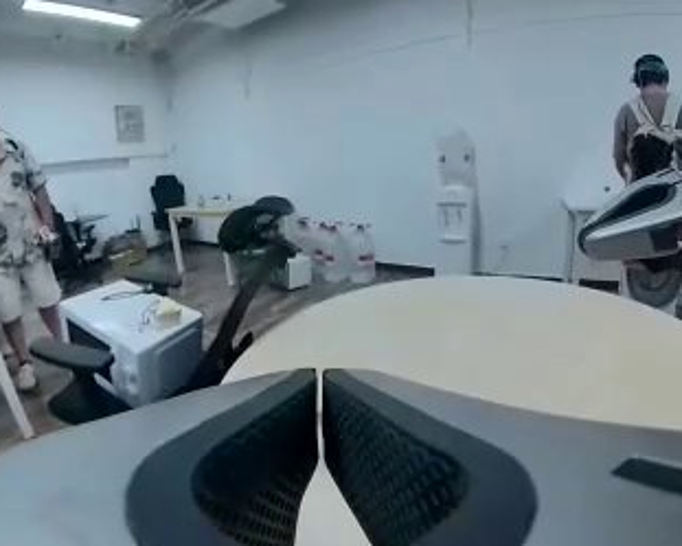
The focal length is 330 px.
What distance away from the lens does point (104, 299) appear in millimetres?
994

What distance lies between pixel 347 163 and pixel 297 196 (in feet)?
2.327

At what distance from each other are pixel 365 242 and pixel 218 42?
3164 millimetres

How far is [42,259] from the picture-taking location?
4.783 feet

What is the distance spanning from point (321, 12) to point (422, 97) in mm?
1421

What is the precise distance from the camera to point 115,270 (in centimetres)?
352.0

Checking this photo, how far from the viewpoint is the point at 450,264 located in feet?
8.822

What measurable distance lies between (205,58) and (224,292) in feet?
10.291

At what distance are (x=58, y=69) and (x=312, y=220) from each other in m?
3.631

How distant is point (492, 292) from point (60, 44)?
4916 mm

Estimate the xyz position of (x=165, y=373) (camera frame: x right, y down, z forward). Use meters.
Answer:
(-0.533, 0.330, 0.949)

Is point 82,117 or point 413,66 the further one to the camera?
point 82,117

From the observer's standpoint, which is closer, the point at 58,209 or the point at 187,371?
the point at 187,371

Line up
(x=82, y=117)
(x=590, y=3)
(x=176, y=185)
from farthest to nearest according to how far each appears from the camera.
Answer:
(x=176, y=185) → (x=82, y=117) → (x=590, y=3)

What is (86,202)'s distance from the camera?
342.9 centimetres

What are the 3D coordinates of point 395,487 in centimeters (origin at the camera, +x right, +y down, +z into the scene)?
(1.5, 5.6, 8.2)

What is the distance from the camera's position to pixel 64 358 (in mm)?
667

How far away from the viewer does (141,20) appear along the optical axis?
2330 mm

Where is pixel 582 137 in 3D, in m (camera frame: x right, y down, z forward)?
(1.854, -0.946, 2.096)

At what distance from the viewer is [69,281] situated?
3061 mm

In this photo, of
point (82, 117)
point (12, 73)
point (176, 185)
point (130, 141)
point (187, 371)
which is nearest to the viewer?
point (187, 371)

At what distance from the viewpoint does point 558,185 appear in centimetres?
229.7

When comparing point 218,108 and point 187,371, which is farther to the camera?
point 218,108
